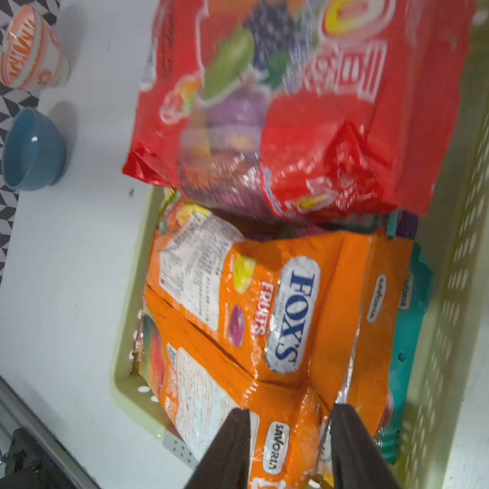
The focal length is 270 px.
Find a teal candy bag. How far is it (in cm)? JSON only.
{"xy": [415, 295], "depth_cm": 16.2}
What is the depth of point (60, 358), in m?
0.380
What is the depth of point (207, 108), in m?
0.133
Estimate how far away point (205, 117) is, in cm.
13.2
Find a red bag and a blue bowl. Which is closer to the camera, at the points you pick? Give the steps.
Red bag: at (275, 126), depth ≈ 10.8 cm
Blue bowl: at (45, 155), depth ≈ 38.8 cm
Compare the depths: 10.8 < 38.8
Closer to the camera: red bag
